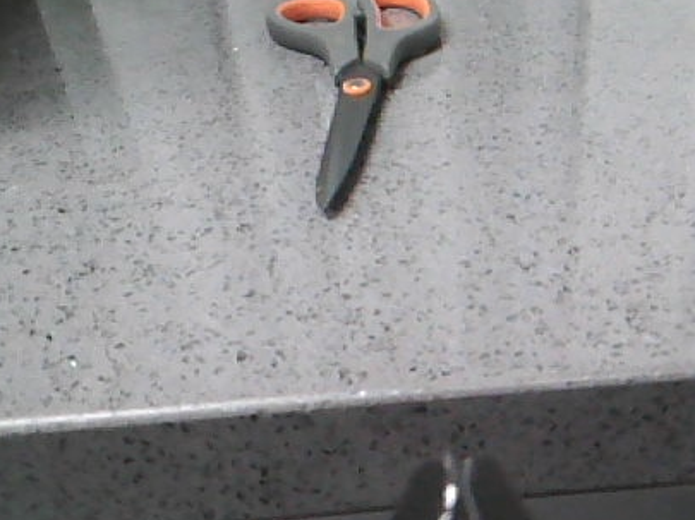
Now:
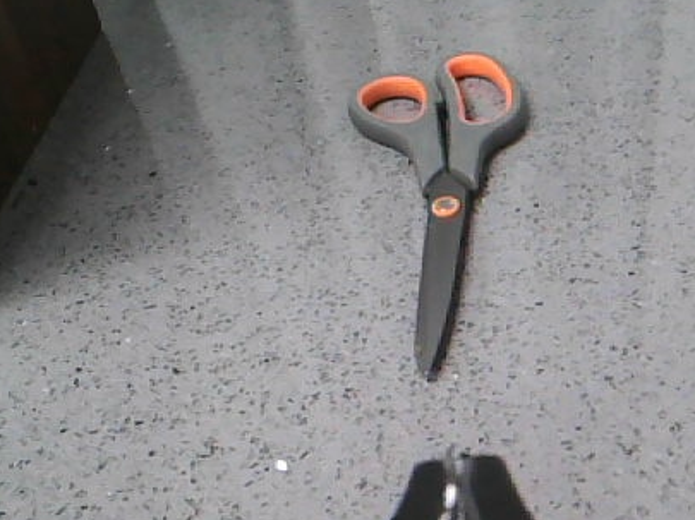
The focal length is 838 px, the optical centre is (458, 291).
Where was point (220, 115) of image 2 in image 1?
[135, 29]
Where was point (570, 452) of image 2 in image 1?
[467, 269]
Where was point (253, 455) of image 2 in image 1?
[136, 273]
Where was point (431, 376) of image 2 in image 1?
[331, 215]
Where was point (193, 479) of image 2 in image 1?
[67, 291]
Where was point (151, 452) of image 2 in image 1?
[26, 271]
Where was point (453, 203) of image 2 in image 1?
[365, 83]
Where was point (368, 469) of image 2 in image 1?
[257, 283]
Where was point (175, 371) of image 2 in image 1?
[61, 211]
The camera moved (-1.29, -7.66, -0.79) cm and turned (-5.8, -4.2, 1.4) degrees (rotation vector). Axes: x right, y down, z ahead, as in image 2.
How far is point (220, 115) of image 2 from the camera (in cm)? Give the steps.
Match in image 1: (135, 29)
Lens distortion: small
Corrected for the turn = (135, 29) rotated by (5.8, 4.2, -1.4) degrees = (186, -52)
Parallax in y = -52 − 115 = -167 px
Pixels from centre = -52 − 291 = -343 px
Depth = (focal length × move down − pixels from centre × move ahead) / parallax = (838 × (-7.66) − (-343) × (-0.79)) / (-167) = (-6419.08 − 270.97) / (-167) = -6690.05 / (-167) = 40.1 cm
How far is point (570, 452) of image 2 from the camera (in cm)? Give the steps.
Match in image 1: (467, 269)
Lens distortion: small
Corrected for the turn = (467, 269) rotated by (5.8, 4.2, -1.4) degrees = (527, 182)
Parallax in y = 182 − 452 = -270 px
Pixels from centre = 182 − 291 = -109 px
Depth = (focal length × move down − pixels from centre × move ahead) / parallax = (838 × (-7.66) − (-109) × (-0.79)) / (-270) = (-6419.08 − 86.11) / (-270) = -6505.19 / (-270) = 24.1 cm
